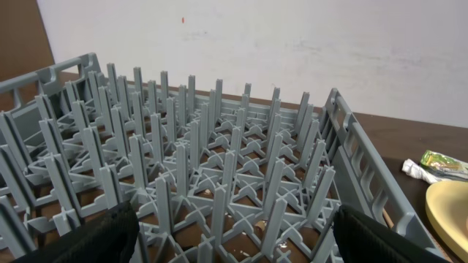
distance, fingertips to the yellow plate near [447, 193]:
41.1cm
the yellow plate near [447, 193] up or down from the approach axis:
down
